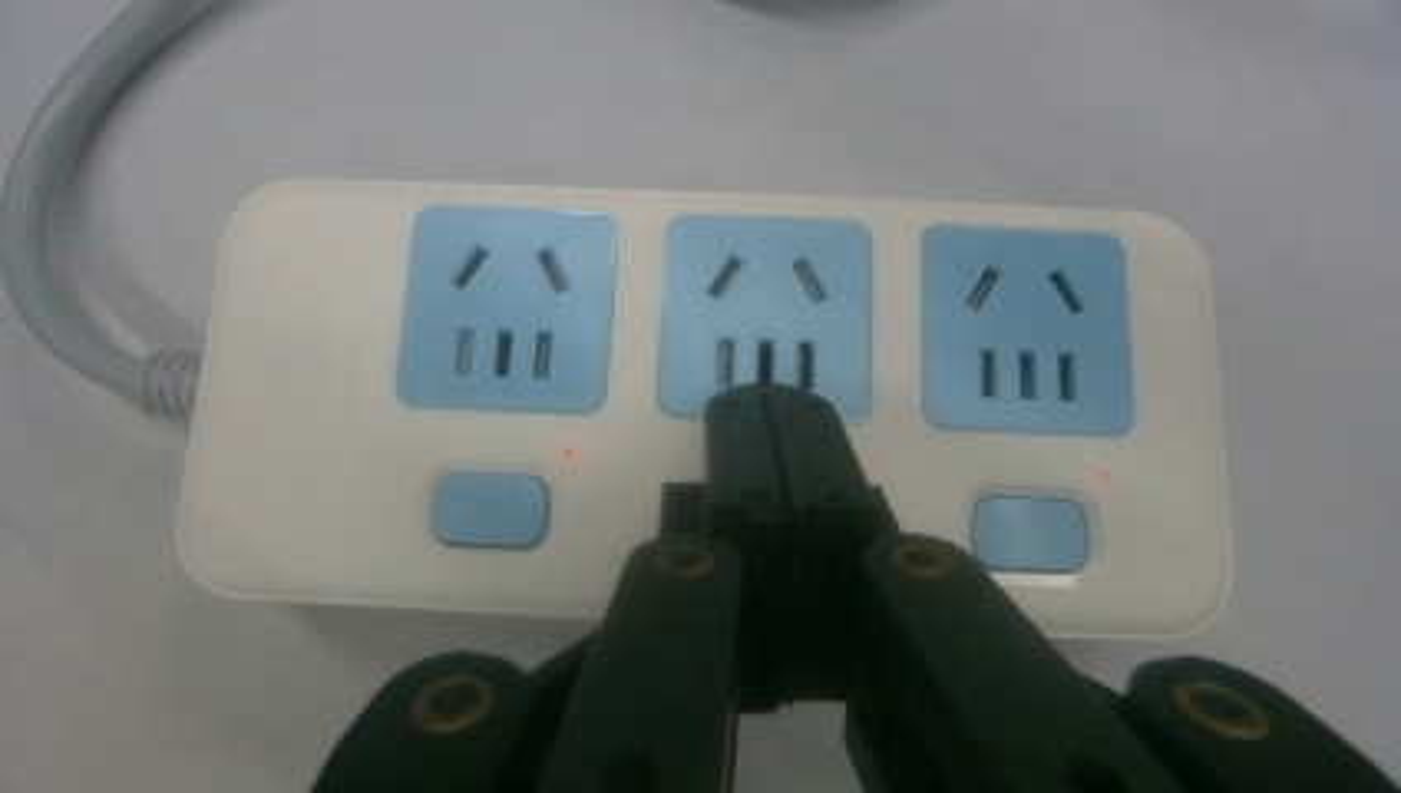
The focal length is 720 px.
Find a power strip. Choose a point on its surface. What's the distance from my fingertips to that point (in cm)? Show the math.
Where the fingertips would meet: pixel (756, 438), depth ≈ 11.2 cm
Power strip: pixel (480, 338), depth ≈ 11.6 cm
Ahead = object depth - fingertip depth = 11.6 - 11.2 = 0.4 cm
Right of the fingertips ≈ -4.4 cm
Down from the fingertips ≈ -1.6 cm
Distance = √(ahead² + right² + down²) = √(0.4² + (-4.4)² + (-1.6)²) = 4.7 cm
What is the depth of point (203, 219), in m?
0.152
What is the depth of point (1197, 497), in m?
0.112
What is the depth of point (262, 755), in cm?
13.3
